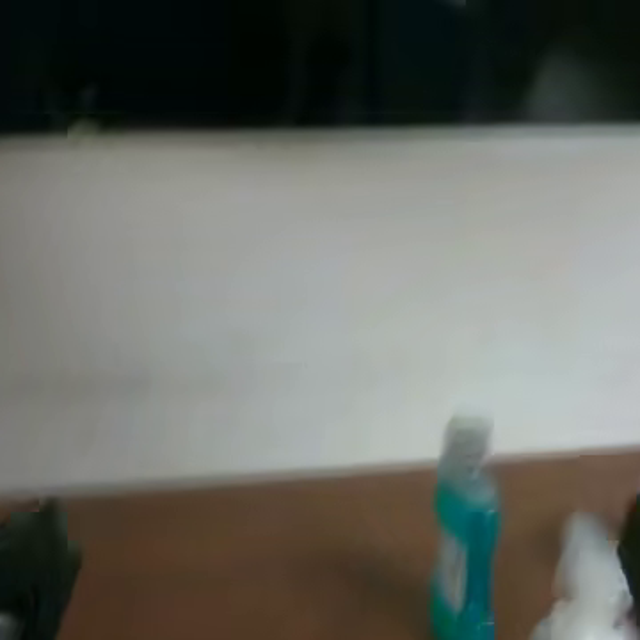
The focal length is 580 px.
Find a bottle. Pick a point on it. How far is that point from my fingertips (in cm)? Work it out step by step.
Where the fingertips would meet: at (347, 525), depth: about 9.5 cm
Bottle: at (468, 518), depth: about 39.5 cm
Forward = object depth - fingertip depth = 39.5 - 9.5 = 30.0 cm
Right of the fingertips: about 7.9 cm
Down from the fingertips: about 10.1 cm
Distance = sqrt(forward^2 + right^2 + down^2) = sqrt(30.0^2 + 7.9^2 + 10.1^2) = 32.6 cm
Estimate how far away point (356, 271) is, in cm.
64.3
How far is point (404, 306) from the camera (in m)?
0.659
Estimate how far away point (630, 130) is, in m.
0.630
